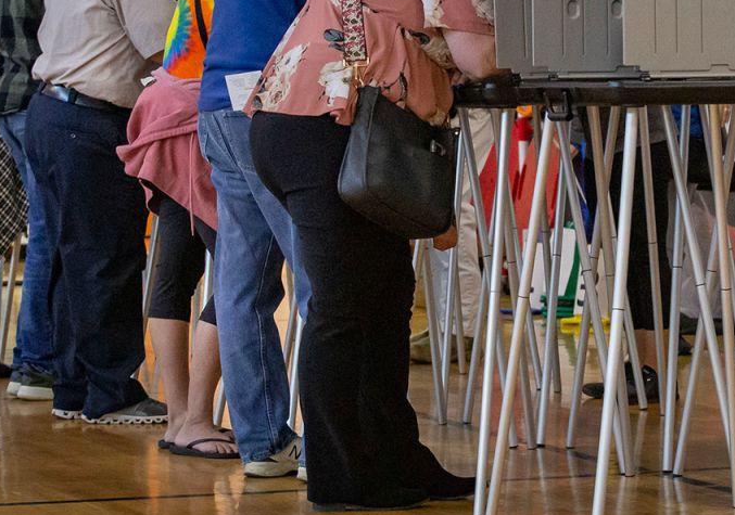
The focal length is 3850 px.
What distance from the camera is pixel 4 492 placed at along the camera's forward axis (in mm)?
7437

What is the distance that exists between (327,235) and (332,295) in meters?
0.11

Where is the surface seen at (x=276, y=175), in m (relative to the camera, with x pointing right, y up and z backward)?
(-0.16, 0.14, -6.68)

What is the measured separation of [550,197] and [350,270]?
6905 millimetres

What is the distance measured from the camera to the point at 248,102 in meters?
6.83

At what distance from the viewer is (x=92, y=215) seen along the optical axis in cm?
893

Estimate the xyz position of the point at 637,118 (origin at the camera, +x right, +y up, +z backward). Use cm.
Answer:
(48, 25, -689)

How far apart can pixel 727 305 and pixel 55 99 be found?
7.96 feet

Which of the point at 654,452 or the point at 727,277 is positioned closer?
the point at 727,277

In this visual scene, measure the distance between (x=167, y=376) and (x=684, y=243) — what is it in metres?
1.52

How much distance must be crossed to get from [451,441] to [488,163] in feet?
14.0

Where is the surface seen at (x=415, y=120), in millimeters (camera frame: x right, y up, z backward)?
(81, 231, -6485)

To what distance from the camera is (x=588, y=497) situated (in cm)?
719

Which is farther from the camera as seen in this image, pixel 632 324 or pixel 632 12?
pixel 632 324

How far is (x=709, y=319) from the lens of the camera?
713cm

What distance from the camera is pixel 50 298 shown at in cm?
959

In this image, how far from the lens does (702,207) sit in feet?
40.5

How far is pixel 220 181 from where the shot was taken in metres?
7.52

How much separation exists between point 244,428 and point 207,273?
201cm

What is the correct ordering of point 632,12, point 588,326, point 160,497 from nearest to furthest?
1. point 632,12
2. point 160,497
3. point 588,326

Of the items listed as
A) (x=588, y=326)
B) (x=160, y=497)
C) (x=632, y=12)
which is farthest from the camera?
(x=588, y=326)

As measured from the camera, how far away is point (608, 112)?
28.3ft

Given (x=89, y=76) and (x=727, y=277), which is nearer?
(x=727, y=277)
